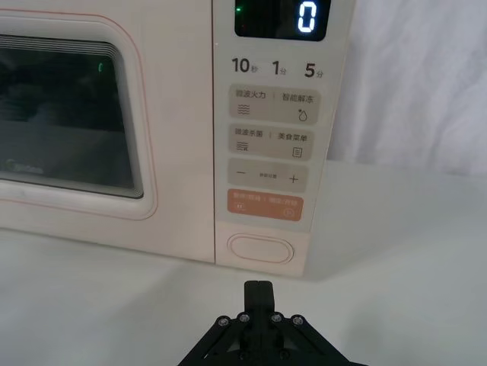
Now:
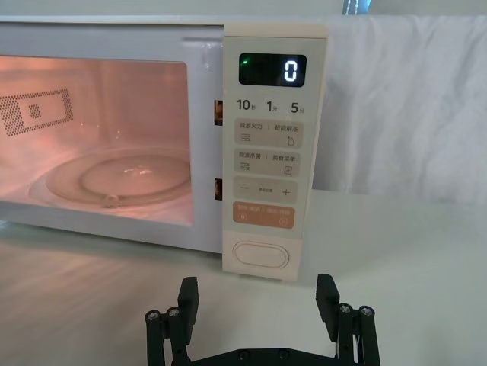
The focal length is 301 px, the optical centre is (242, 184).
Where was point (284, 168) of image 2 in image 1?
[292, 150]
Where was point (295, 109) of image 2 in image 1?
[311, 72]
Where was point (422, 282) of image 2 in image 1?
[441, 273]
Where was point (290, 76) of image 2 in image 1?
[306, 25]
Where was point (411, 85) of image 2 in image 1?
[435, 37]
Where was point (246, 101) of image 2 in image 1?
[245, 61]
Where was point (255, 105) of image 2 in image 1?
[256, 66]
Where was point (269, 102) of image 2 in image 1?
[276, 62]
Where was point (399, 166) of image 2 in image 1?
[411, 132]
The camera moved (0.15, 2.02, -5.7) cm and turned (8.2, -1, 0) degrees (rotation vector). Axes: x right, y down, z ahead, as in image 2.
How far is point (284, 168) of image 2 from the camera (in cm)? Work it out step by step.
In image 1: (292, 150)
Lens distortion: small
With the camera's turn undone = (292, 150) rotated by (-8.2, 1, 0) degrees = (297, 193)
Disparity in y = 193 − 168 = 25 px
Pixels from centre = 193 − 184 = 9 px
Depth = (focal length × move down − pixels from centre × move ahead) ÷ disparity = (301 × 2.02 − 9 × (-5.7)) ÷ 25 = (608.02 − (-51.3)) ÷ 25 = 659.32 ÷ 25 = 26.4 cm
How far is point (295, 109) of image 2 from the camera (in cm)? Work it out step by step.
In image 1: (311, 72)
Lens distortion: small
With the camera's turn undone = (311, 72) rotated by (-8.2, 1, 0) degrees = (314, 119)
Disparity in x = 314 − 295 = 19 px
Pixels from centre = 314 − 242 = 72 px
Depth = (focal length × move right − pixels from centre × move ahead) ÷ disparity = (301 × 0.15 − 72 × (-5.7)) ÷ 19 = (45.15 − (-410.4)) ÷ 19 = 455.55 ÷ 19 = 24.0 cm
